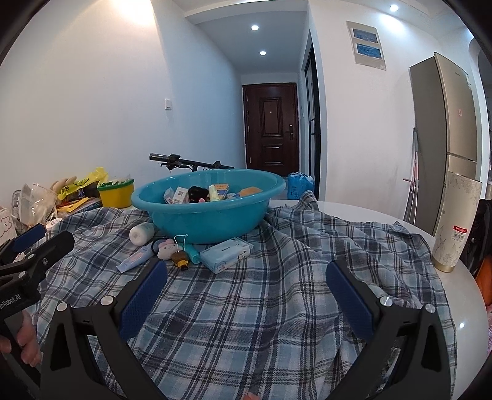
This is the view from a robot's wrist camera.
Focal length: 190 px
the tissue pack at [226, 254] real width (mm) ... 42
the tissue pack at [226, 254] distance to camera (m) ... 0.275
